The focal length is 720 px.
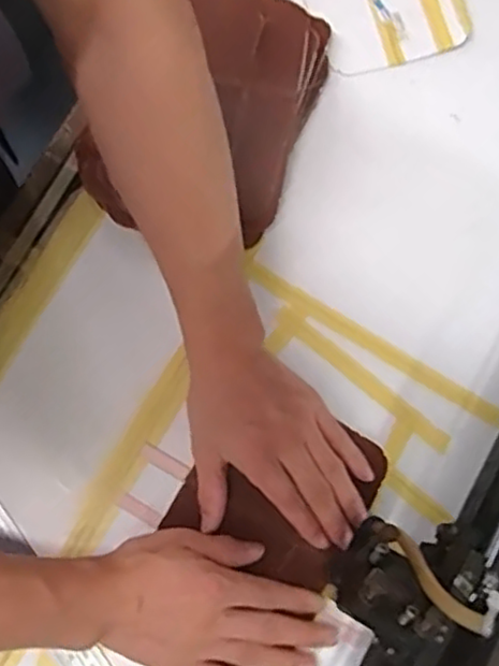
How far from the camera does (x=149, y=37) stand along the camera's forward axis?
14.73 inches

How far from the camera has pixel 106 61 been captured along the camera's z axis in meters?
0.388

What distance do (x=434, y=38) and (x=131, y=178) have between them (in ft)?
1.116

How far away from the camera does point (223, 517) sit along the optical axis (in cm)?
52.8

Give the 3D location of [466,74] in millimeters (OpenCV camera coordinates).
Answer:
(183, -218, 635)

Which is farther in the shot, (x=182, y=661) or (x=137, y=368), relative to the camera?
(x=137, y=368)

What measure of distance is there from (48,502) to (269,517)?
0.548 ft

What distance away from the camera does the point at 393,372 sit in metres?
0.572

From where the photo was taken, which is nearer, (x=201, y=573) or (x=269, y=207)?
(x=201, y=573)

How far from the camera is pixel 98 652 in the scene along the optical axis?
1.647 feet

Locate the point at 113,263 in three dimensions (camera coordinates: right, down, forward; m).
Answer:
(-0.109, -0.054, 0.569)

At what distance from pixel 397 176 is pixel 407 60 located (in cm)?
10.3

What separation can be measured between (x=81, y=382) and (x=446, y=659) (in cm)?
32.9

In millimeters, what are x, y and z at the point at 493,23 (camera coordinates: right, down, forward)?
(208, -264, 644)

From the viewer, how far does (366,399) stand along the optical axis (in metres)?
0.563

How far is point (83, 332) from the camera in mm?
562

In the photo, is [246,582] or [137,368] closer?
[246,582]

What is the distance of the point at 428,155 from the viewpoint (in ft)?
2.001

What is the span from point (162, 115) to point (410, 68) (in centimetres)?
30.7

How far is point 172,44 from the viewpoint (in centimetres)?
37.8

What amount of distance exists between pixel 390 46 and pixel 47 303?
1.183 feet
